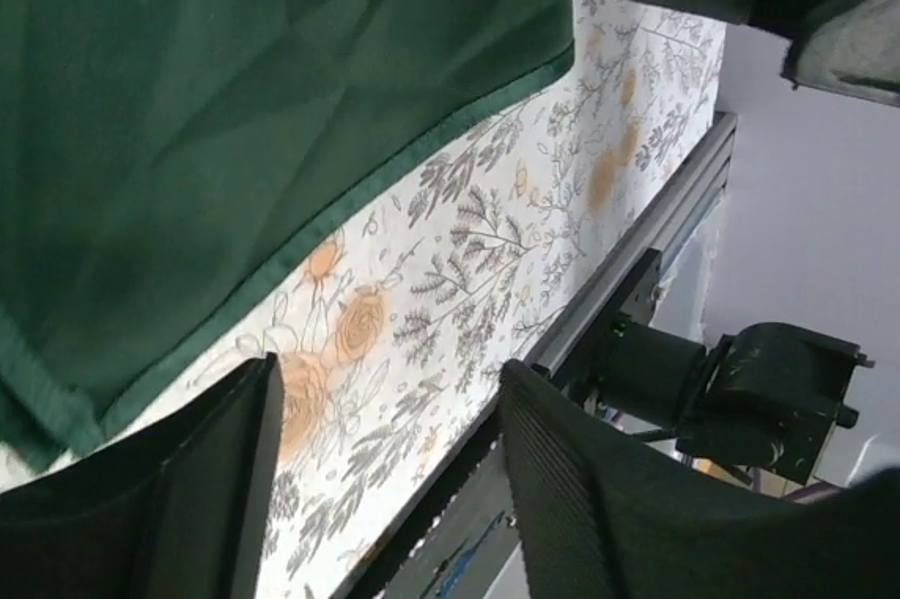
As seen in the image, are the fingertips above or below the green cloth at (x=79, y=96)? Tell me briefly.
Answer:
In the image, the fingertips are below the green cloth at (x=79, y=96).
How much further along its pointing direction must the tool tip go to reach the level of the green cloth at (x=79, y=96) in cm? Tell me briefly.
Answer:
Around 3.8 cm to go.
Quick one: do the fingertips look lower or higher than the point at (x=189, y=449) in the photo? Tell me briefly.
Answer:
In the photo, the fingertips appear higher than the point at (x=189, y=449).
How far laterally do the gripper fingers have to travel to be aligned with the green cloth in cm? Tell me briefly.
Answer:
About 6.4 cm left.
